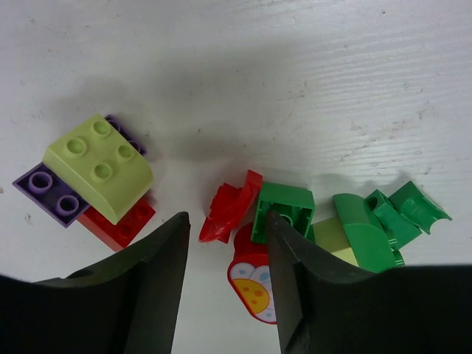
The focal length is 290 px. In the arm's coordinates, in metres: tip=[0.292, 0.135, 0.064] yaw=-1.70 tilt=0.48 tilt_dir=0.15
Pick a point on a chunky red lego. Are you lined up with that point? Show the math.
Chunky red lego: at (231, 203)
Spot straight below the gripper: (233, 198)
Error right in the picture ≈ -0.001 m
Error up in the picture ≈ -0.004 m
Picture right, in the arm's axes = (cos(yaw), sin(yaw)) = (cos(-1.70), sin(-1.70)) = (-0.129, -0.992)
Picture up, in the arm's axes = (-sin(yaw), cos(yaw)) = (0.992, -0.129)
Move = error right × picture right + error up × picture up = -0.001 × (-0.129, -0.992) + (-0.004) × (0.992, -0.129) = (-0.004, 0.002) m
New position = tip + move = (0.292, 0.135) + (-0.004, 0.002) = (0.288, 0.137) m
Distance to move = √((-0.004)² + 0.002²) = 0.004 m
Lined up (within 0.02 m)? 0.004 < 0.02, so yes
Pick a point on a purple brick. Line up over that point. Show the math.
Purple brick: at (40, 184)
Spot straight below the gripper: (233, 198)
Error right in the picture ≈ -0.089 m
Error up in the picture ≈ 0.021 m
Picture right, in the arm's axes = (cos(yaw), sin(yaw)) = (cos(-1.70), sin(-1.70)) = (-0.129, -0.992)
Picture up, in the arm's axes = (-sin(yaw), cos(yaw)) = (0.992, -0.129)
Move = error right × picture right + error up × picture up = -0.089 × (-0.129, -0.992) + 0.021 × (0.992, -0.129) = (0.032, 0.086) m
New position = tip + move = (0.292, 0.135) + (0.032, 0.086) = (0.324, 0.221) m
Distance to move = √(0.032² + 0.086²) = 0.092 m
Lined up to begin with (within 0.02 m)? 0.092 ≥ 0.02, so no
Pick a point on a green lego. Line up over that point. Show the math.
Green lego: at (92, 158)
Spot straight below the gripper: (233, 198)
Error right in the picture ≈ -0.065 m
Error up in the picture ≈ 0.032 m
Picture right, in the arm's axes = (cos(yaw), sin(yaw)) = (cos(-1.70), sin(-1.70)) = (-0.129, -0.992)
Picture up, in the arm's axes = (-sin(yaw), cos(yaw)) = (0.992, -0.129)
Move = error right × picture right + error up × picture up = -0.065 × (-0.129, -0.992) + 0.032 × (0.992, -0.129) = (0.040, 0.060) m
New position = tip + move = (0.292, 0.135) + (0.040, 0.060) = (0.332, 0.195) m
Distance to move = √(0.040² + 0.060²) = 0.072 m
Lined up to begin with (within 0.02 m)? 0.072 ≥ 0.02, so no
